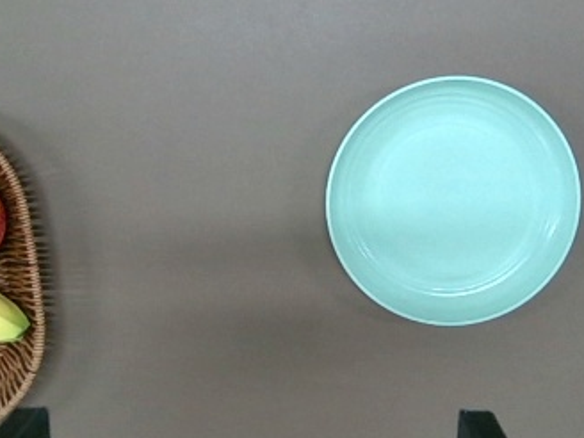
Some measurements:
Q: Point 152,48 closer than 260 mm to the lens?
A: no
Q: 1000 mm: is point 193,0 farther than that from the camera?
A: no
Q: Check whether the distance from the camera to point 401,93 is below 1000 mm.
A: yes
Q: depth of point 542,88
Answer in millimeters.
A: Point 542,88 is at a depth of 539 mm.
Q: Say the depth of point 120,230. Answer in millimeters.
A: Looking through the camera, point 120,230 is about 579 mm away.
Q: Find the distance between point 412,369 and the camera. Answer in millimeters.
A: The range from the camera to point 412,369 is 589 mm.
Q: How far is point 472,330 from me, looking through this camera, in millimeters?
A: Point 472,330 appears at a camera distance of 580 mm.
